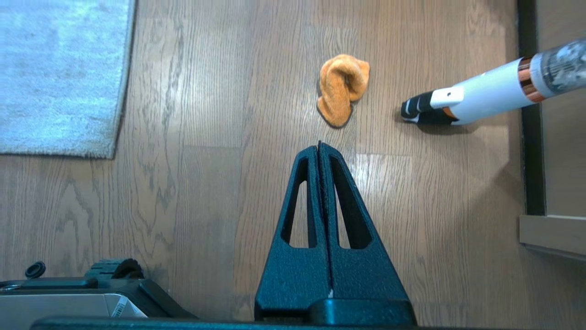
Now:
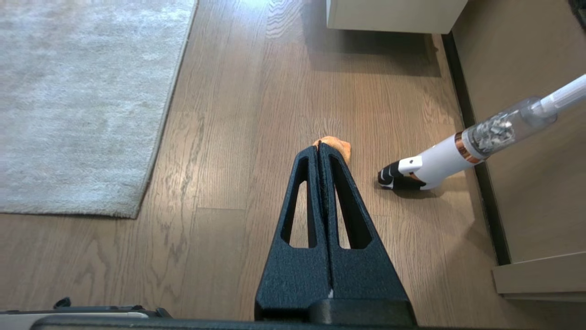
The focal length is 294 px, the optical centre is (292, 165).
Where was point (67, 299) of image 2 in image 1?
[40, 265]
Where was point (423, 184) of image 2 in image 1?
[456, 120]
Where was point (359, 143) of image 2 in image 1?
[380, 62]
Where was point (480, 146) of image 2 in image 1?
[556, 81]
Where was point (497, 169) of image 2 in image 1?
[555, 102]
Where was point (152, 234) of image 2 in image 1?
[135, 177]
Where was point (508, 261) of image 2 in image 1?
[541, 210]
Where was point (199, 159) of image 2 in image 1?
[181, 84]
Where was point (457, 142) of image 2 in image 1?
[520, 72]
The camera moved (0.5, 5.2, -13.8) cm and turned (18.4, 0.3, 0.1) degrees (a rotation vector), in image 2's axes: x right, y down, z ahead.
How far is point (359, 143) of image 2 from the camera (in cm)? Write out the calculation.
Match in image 1: (380, 62)
Lens distortion: small
With the camera's turn undone = (380, 62) rotated by (-18.4, -0.3, -0.1) degrees = (373, 160)
Disparity in y = 160 − 143 = 17 px
Pixels from centre = 160 − 165 = -5 px
Depth = (focal length × move down − pixels from centre × move ahead) ÷ disparity = (294 × 5.2 − (-5) × (-13.8)) ÷ 17 = (1528.8 − 69) ÷ 17 = 1459.8 ÷ 17 = 85.9 cm
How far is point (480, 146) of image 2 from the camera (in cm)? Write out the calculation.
Match in image 1: (556, 81)
Lens distortion: small
With the camera's turn undone = (556, 81) rotated by (-18.4, -0.3, -0.1) degrees = (543, 177)
Disparity in x = 543 − 480 = 63 px
Pixels from centre = 543 − 292 = 251 px
Depth = (focal length × move right − pixels from centre × move ahead) ÷ disparity = (294 × 0.5 − 251 × (-13.8)) ÷ 63 = (147 − (-3463.8)) ÷ 63 = 3610.8 ÷ 63 = 57.3 cm
